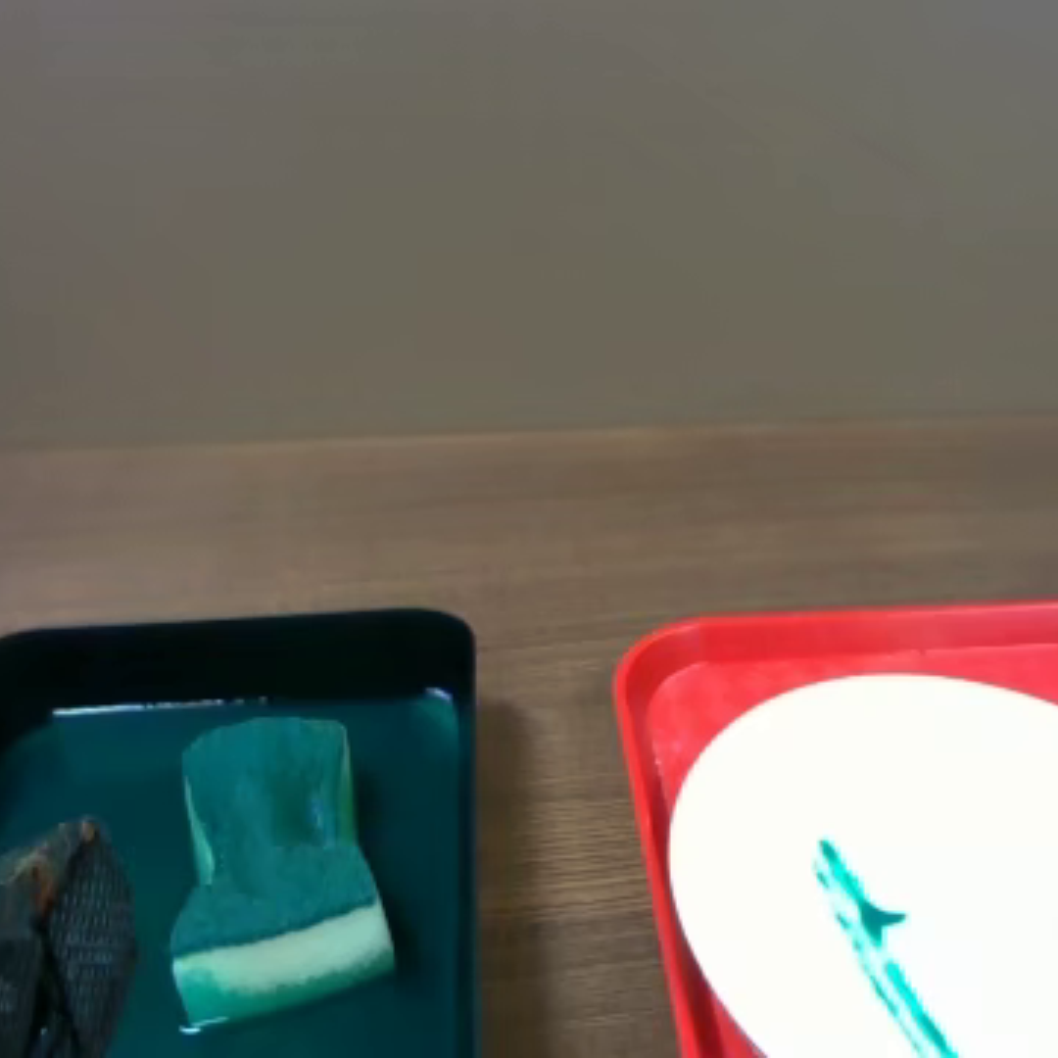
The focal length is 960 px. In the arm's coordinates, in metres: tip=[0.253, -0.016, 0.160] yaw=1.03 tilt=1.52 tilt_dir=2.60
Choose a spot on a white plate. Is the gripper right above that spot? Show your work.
White plate: at (988, 856)
Going straight down, the gripper lands: below the image
Gap right in the image ≈ 0.126 m
Gap up in the image ≈ 0.153 m
Image right, in the arm's axes = (cos(yaw), sin(yaw)) = (cos(1.03), sin(1.03)) = (0.515, 0.857)
Image up, in the arm's axes = (-sin(yaw), cos(yaw)) = (-0.857, 0.515)
Move = gap right · image right + gap up · image up = 0.126 · (0.515, 0.857) + 0.153 · (-0.857, 0.515) = (-0.066, 0.187) m
New position = tip + move = (0.253, -0.016) + (-0.066, 0.187) = (0.187, 0.171) m
Length of the move = √((-0.066)² + 0.187²) = 0.198 m
Lined up (within 0.02 m)? 0.198 ≥ 0.02, so no
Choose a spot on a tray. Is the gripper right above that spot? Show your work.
Tray: at (680, 721)
Going straight down, the gripper lands: below the image
Gap right in the image ≈ 0.030 m
Gap up in the image ≈ 0.221 m
Image right, in the arm's axes = (cos(yaw), sin(yaw)) = (cos(1.03), sin(1.03)) = (0.515, 0.857)
Image up, in the arm's axes = (-sin(yaw), cos(yaw)) = (-0.857, 0.515)
Move = gap right · image right + gap up · image up = 0.030 · (0.515, 0.857) + 0.221 · (-0.857, 0.515) = (-0.174, 0.140) m
New position = tip + move = (0.253, -0.016) + (-0.174, 0.140) = (0.079, 0.124) m
Length of the move = √((-0.174)² + 0.140²) = 0.223 m
Lined up (within 0.02 m)? 0.223 ≥ 0.02, so no
